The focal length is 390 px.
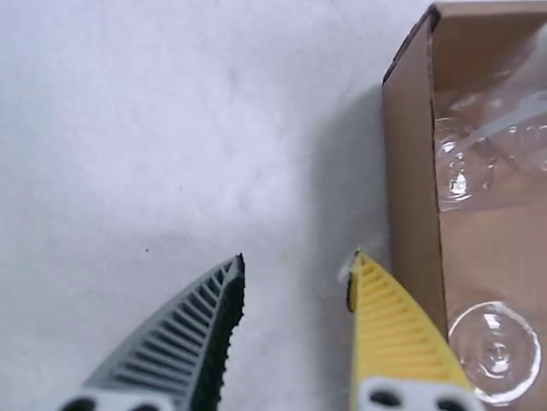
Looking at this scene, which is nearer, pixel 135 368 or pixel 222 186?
pixel 135 368

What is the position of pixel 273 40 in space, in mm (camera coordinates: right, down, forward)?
(4, -71, 171)

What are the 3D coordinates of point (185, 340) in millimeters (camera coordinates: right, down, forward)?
(-19, 33, 92)

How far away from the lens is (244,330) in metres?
0.164

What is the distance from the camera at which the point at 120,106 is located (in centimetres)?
16.7

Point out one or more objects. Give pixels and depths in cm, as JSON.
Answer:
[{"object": "cardboard box", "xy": [410, 188], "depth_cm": 13.8}]

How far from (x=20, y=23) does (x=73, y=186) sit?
0.075 meters

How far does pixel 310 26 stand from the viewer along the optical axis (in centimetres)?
17.2

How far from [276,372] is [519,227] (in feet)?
0.390

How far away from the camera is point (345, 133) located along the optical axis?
170mm

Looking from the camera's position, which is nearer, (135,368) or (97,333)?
(135,368)

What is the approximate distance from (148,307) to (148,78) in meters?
0.098

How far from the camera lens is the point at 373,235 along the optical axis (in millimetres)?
168

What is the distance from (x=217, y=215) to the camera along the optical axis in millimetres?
166

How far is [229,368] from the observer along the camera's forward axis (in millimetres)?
163

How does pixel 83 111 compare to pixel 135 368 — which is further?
pixel 83 111

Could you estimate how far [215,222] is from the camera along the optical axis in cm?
16.6

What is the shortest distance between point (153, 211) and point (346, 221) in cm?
8.3
